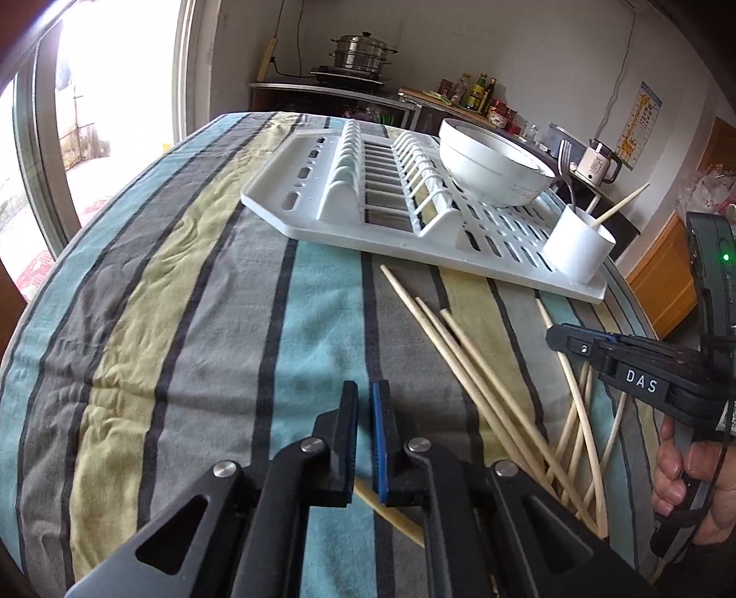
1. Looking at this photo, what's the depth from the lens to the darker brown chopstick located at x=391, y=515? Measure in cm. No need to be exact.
I'd say 10 cm.
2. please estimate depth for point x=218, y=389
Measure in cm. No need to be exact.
Estimated at 12 cm.
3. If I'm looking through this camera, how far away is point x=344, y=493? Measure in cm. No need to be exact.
The camera is 7 cm from point x=344, y=493.
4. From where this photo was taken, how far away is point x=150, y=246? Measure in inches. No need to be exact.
Close to 6 in.
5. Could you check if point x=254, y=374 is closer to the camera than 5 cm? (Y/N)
N
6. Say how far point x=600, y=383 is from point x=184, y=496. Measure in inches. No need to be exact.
It comes to 11 in.
